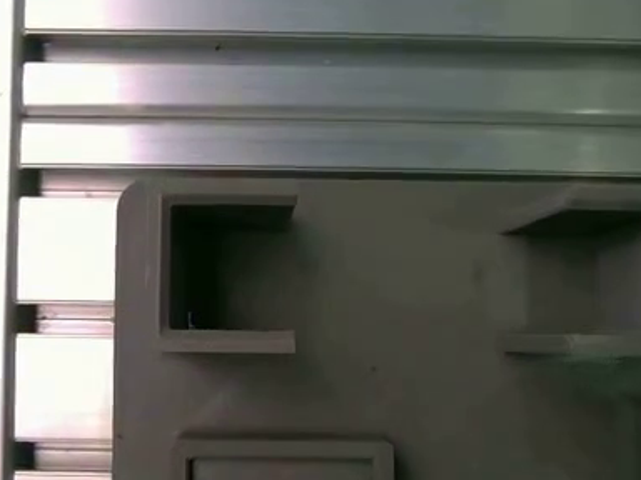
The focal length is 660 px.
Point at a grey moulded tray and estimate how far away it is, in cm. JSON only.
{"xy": [611, 264], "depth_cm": 17.5}
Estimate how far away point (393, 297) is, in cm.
18.6
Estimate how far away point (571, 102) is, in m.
0.195
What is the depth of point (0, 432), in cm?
19.2
